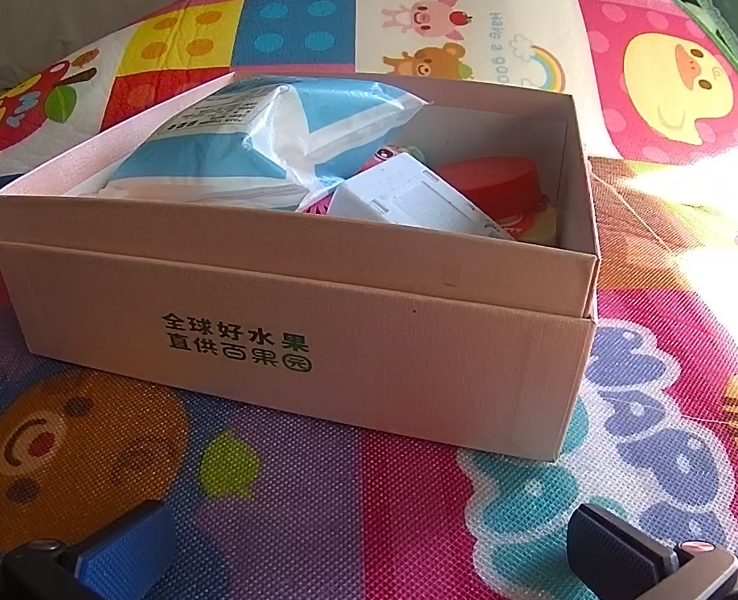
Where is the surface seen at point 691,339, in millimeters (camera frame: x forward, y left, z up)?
(226, -135, -14)

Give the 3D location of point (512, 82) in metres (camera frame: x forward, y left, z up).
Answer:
(0.462, -0.116, 0.180)

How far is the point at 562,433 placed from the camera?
0.548ft

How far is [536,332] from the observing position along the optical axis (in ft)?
0.51

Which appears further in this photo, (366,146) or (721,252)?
(721,252)

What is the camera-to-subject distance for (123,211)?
166mm

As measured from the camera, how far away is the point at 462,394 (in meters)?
0.17

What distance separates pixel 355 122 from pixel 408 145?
0.06m

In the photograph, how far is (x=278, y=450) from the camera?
17.8 cm

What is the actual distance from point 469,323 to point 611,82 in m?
0.41

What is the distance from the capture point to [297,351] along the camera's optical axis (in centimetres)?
17.3

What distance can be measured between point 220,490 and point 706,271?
0.26 meters

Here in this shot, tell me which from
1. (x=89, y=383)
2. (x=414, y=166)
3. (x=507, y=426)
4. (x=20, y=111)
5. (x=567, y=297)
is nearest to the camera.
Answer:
(x=567, y=297)

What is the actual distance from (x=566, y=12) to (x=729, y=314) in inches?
14.20

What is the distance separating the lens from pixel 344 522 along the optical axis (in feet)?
0.51

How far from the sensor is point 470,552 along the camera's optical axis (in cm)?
14.6

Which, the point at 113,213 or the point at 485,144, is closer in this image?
the point at 113,213

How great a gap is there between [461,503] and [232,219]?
0.330ft

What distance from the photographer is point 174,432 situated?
0.18 m

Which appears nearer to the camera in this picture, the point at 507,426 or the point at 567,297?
the point at 567,297

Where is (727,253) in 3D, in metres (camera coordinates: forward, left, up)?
(0.299, -0.204, 0.031)

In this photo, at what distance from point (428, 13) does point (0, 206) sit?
0.41m

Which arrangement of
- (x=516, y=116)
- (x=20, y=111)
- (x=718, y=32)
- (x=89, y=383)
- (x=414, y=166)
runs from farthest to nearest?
1. (x=718, y=32)
2. (x=20, y=111)
3. (x=516, y=116)
4. (x=414, y=166)
5. (x=89, y=383)
